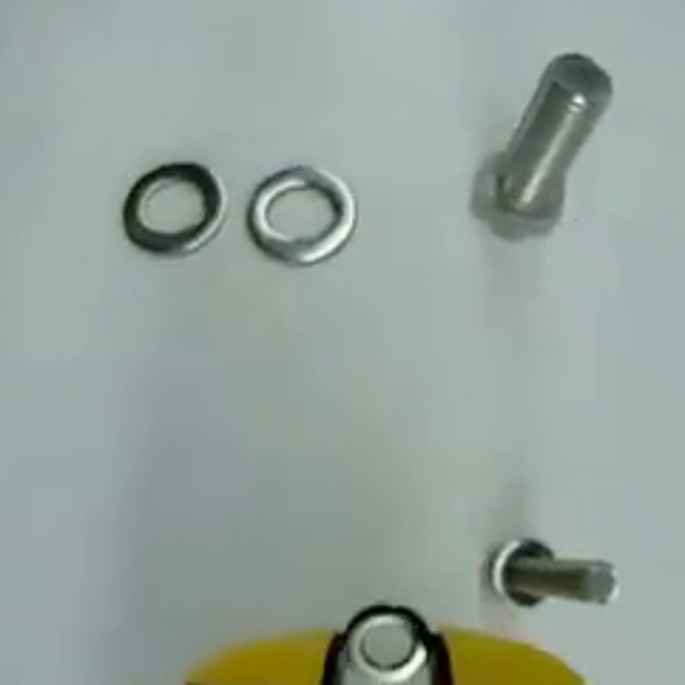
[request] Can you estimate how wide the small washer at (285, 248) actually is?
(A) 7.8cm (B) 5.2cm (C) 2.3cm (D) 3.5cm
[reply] D
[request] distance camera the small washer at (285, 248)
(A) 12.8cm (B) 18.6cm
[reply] B
